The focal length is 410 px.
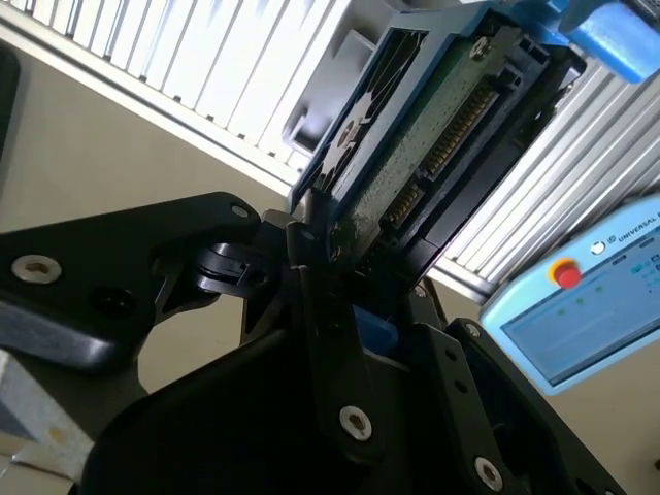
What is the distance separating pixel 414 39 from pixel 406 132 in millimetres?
52

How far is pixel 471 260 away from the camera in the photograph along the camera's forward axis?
551 mm

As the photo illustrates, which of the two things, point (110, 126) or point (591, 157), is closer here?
point (591, 157)

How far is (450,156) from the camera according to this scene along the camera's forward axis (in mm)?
107

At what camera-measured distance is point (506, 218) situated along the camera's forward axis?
51.6 centimetres

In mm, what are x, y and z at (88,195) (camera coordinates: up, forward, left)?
(174, 1407, 834)

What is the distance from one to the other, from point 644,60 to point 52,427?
0.12 m

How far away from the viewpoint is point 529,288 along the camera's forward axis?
0.52 meters

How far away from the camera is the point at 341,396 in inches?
2.79

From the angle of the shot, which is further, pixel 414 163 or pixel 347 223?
pixel 347 223

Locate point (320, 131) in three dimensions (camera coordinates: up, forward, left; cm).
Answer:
(12.8, 46.0, 0.9)

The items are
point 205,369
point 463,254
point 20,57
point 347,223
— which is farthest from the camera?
point 20,57

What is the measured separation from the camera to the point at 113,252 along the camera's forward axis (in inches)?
3.09

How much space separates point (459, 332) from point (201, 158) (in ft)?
4.32

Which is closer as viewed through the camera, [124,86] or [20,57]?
[124,86]

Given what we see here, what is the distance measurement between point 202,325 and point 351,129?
1671 mm

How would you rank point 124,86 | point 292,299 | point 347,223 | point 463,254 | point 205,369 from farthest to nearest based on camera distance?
point 463,254, point 124,86, point 347,223, point 292,299, point 205,369

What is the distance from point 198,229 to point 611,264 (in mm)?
575

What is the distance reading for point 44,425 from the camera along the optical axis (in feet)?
0.20

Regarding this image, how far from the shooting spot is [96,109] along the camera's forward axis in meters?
1.25

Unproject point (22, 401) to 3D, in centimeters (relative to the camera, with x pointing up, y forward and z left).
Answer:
(-2.4, 6.2, 4.7)

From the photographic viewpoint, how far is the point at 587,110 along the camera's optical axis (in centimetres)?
44.9

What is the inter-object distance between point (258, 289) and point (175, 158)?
1.33 metres
